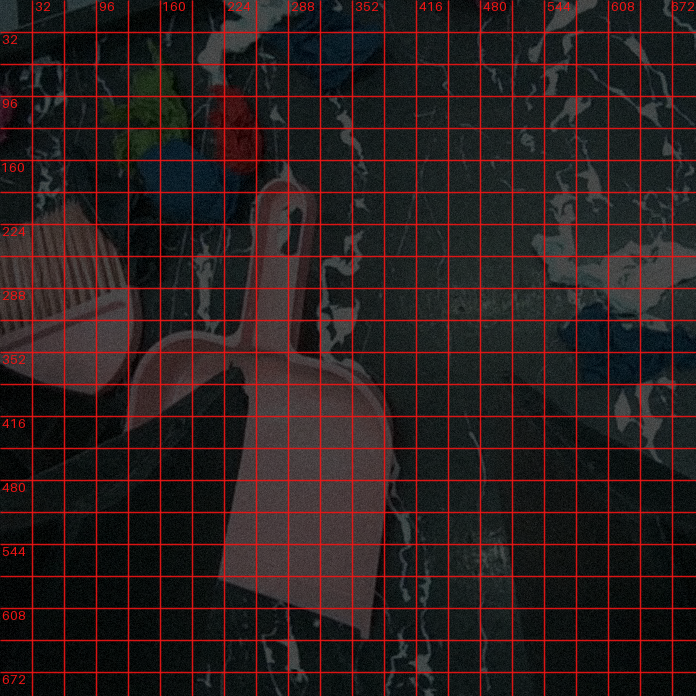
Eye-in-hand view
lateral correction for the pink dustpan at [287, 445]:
Left.
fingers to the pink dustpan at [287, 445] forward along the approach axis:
0.078 m.
